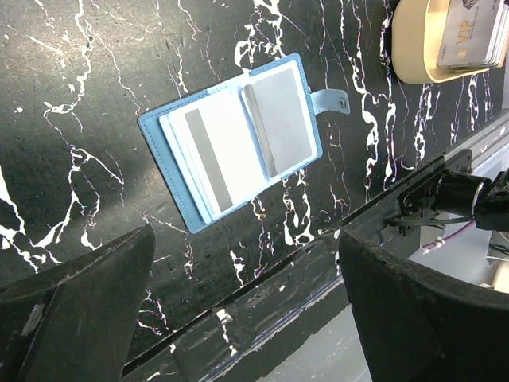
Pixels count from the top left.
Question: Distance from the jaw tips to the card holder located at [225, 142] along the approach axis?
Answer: 11.1 cm

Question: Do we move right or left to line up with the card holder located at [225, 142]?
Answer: left

